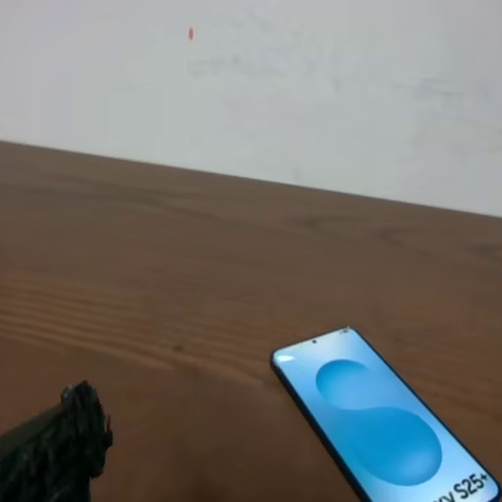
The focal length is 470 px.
In the pointing direction, the distance still to close between the jaws and the phone at pixel (416, 476) is 4.4 inches.
Measured against the claw, the phone at pixel (416, 476) lies right.
